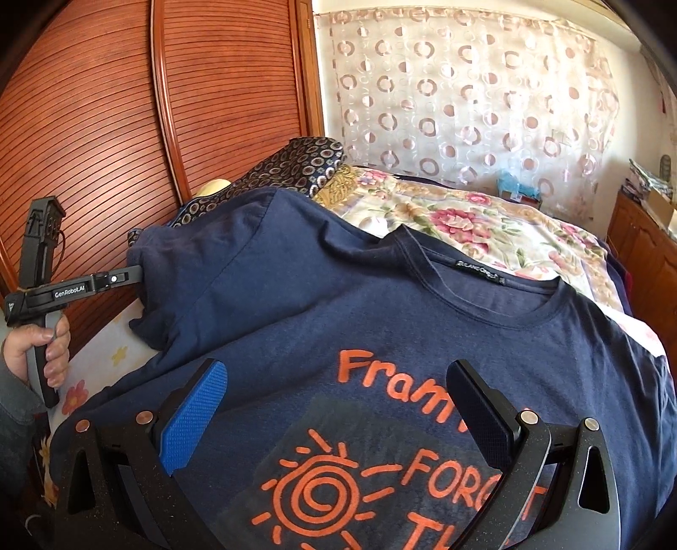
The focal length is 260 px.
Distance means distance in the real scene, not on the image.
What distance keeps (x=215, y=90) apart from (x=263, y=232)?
2.753 ft

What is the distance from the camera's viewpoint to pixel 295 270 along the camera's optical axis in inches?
10.78

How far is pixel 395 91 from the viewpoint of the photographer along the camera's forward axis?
4.705ft

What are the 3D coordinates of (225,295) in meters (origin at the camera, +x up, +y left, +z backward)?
(-0.006, 0.110, -0.244)

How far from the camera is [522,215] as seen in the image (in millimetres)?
880

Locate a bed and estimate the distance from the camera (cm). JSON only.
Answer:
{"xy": [465, 211], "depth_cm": 89.8}

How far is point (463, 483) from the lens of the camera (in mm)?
110

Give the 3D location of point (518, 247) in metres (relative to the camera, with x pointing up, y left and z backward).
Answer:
(0.140, -0.601, -0.715)

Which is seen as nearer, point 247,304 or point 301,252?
point 247,304

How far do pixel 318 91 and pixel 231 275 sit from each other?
2.14 metres

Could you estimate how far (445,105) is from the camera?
51.92 inches

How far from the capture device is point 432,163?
64.19 inches

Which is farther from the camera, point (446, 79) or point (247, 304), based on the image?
point (446, 79)

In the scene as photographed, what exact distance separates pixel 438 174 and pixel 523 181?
624 millimetres

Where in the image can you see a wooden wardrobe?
[127, 105]

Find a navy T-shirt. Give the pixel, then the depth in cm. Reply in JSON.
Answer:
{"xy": [338, 321], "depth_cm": 21.6}

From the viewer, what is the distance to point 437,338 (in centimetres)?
19.7

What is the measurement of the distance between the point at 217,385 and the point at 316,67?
229.7cm

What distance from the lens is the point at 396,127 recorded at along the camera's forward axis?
5.296 ft

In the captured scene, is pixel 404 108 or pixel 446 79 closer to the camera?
pixel 446 79
